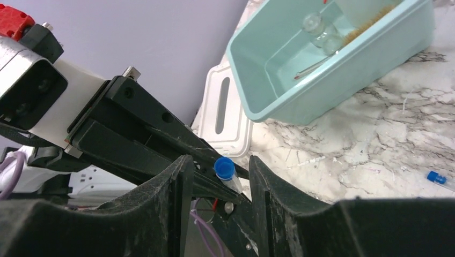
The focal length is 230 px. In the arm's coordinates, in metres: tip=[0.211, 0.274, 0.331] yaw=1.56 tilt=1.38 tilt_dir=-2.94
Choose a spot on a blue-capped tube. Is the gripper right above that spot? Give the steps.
Blue-capped tube: pixel (225, 167)
Where the gripper would land: (220, 159)
Offset right in the image ~ 0.001 m
Offset up in the image ~ -0.005 m
Image right, in the arm's axes = (cos(yaw), sin(yaw)) = (cos(1.56), sin(1.56)) = (0.011, 1.000)
Image up, in the arm's axes = (-sin(yaw), cos(yaw)) = (-1.000, 0.011)
Move = offset right * image right + offset up * image up = 0.001 * (0.011, 1.000) + (-0.005) * (-1.000, 0.011) = (0.005, 0.001) m
Target = tip + move = (0.211, 0.274) + (0.005, 0.001) = (0.216, 0.275) m
Length of the move = sqrt(0.005**2 + 0.001**2) = 0.005 m
Lined up (within 0.02 m)? 0.005 < 0.02, so yes
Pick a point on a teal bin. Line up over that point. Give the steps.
Teal bin: pixel (272, 51)
Where the gripper would land: (220, 159)
Offset right in the image ~ -0.114 m (measured in the arm's xy plane; from this camera angle, the point appears right of the landing spot)
Offset up in the image ~ 0.322 m
Image right, in the arm's axes = (cos(yaw), sin(yaw)) = (cos(1.56), sin(1.56)) = (0.011, 1.000)
Image up, in the arm's axes = (-sin(yaw), cos(yaw)) = (-1.000, 0.011)
Move = offset right * image right + offset up * image up = -0.114 * (0.011, 1.000) + 0.322 * (-1.000, 0.011) = (-0.323, -0.110) m
Target = tip + move = (0.211, 0.274) + (-0.323, -0.110) = (-0.112, 0.164) m
Length of the move = sqrt((-0.323)**2 + (-0.110)**2) = 0.341 m
Already lined up (within 0.02 m)? 0.341 >= 0.02, so no
